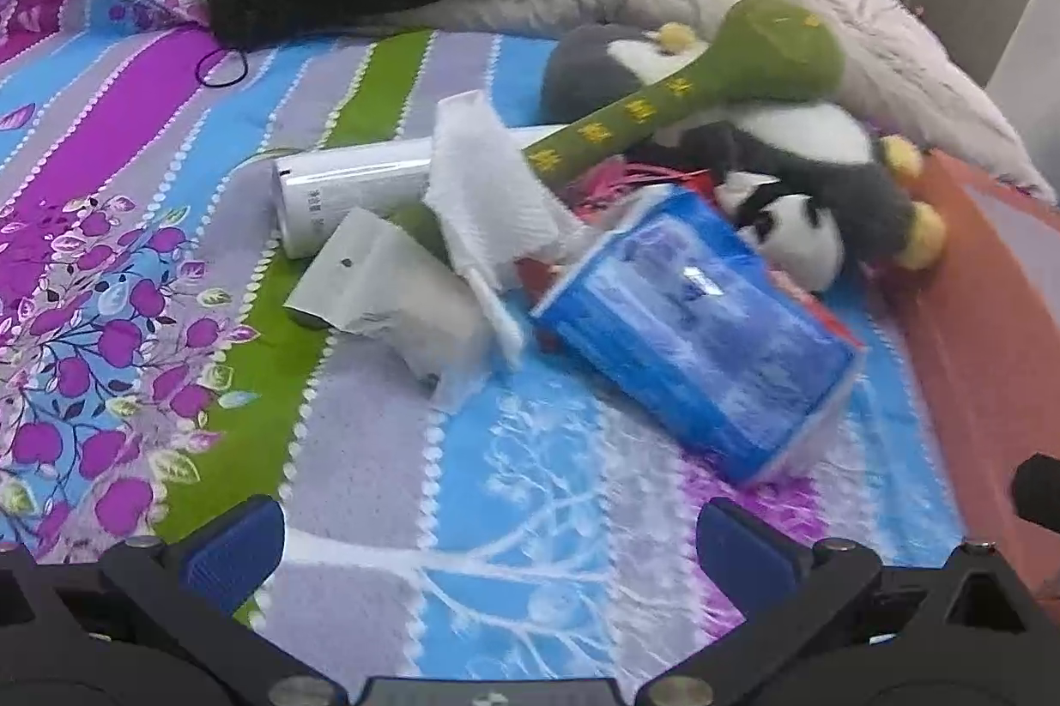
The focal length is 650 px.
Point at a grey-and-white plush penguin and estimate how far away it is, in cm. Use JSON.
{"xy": [802, 158], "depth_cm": 38.5}
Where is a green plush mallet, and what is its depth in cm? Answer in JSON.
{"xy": [691, 88], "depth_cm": 37.6}
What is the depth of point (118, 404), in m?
0.26
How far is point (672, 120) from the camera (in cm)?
37.8
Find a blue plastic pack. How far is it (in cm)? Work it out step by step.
Location: (691, 338)
Edge pixels: (648, 417), (767, 267)
Span in the image = √((767 − 648)² + (417 − 267)²) = 191 px
Real span ≈ 9.4 cm
Distance from the camera = focal length × real span ÷ span in the image = 650 × 9.4 ÷ 191 = 32.0 cm
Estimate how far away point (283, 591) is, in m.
0.22
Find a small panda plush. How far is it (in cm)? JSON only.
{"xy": [795, 226], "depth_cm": 30.7}
